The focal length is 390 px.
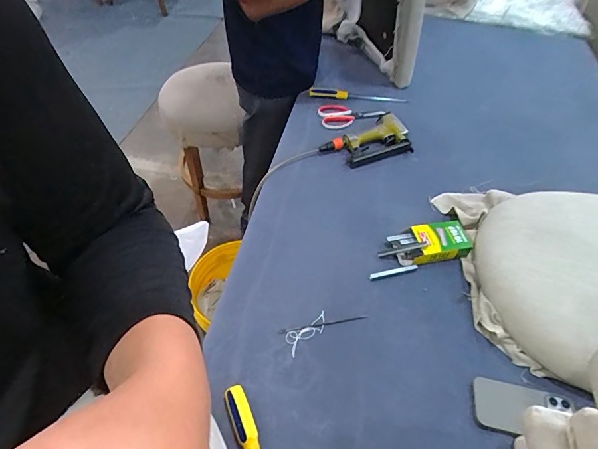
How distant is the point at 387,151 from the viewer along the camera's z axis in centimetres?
103.2

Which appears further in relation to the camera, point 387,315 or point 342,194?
point 342,194

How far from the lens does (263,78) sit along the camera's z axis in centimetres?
118.0

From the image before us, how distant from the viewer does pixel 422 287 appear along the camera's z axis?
777 millimetres

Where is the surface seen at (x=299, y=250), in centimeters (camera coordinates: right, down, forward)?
(0.1, 5.5, 81.0)

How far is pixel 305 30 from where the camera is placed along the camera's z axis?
3.681ft

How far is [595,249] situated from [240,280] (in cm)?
68.6

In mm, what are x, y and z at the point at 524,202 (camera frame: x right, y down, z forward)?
(483, -46, 831)

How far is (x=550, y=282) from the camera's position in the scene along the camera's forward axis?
70.2 centimetres

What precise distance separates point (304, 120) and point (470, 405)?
2.782 ft

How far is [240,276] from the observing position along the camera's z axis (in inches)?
30.25

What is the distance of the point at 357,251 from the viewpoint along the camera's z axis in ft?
2.704

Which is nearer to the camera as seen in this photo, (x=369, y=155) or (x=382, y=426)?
(x=382, y=426)

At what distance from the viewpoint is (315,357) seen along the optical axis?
683 millimetres

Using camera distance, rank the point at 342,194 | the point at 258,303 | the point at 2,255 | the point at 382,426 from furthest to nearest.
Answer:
the point at 342,194 → the point at 258,303 → the point at 382,426 → the point at 2,255

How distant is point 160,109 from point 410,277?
3.852ft

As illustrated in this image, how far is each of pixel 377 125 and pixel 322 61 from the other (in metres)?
0.426

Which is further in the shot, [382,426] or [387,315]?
[387,315]

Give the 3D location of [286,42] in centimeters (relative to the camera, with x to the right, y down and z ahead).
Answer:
(-3.8, -53.1, 113.2)

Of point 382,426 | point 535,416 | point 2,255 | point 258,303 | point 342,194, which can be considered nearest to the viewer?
point 2,255

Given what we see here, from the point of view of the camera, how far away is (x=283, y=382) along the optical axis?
65.0 cm

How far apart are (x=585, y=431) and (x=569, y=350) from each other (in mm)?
193

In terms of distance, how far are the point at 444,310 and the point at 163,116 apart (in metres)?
1.245
